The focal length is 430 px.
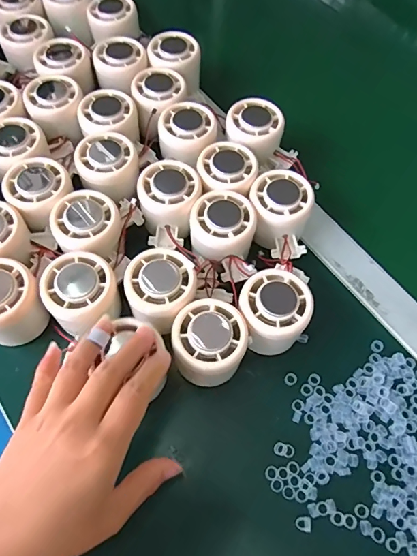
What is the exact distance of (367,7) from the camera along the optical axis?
2.556ft

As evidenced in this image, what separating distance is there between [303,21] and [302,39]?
3.2 centimetres

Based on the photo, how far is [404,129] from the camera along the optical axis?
0.856 m

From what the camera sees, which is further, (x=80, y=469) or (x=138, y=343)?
(x=138, y=343)

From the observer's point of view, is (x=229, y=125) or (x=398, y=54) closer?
(x=229, y=125)

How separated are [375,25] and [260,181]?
621mm

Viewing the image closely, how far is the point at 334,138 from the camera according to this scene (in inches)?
36.89

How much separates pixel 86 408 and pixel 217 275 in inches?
6.19

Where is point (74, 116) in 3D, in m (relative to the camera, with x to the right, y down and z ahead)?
(-0.130, -0.157, 0.415)

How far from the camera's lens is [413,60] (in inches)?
31.35

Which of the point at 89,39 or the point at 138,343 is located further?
the point at 89,39

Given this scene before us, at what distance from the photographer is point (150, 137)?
0.425 metres

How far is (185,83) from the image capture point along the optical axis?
438mm

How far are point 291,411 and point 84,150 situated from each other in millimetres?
285

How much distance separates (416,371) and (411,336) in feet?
0.098

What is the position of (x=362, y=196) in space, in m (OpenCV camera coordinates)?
(0.340, -0.180, 0.945)

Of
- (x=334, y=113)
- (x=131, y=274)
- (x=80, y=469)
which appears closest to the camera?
(x=80, y=469)

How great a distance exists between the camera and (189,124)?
40.6cm

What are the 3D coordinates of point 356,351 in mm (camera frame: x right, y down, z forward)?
(126, 63, 365)

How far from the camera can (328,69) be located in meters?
0.874

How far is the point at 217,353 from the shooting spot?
30.7cm

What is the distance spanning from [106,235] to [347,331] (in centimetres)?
22.1

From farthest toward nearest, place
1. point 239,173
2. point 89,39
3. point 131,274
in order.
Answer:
point 89,39
point 239,173
point 131,274
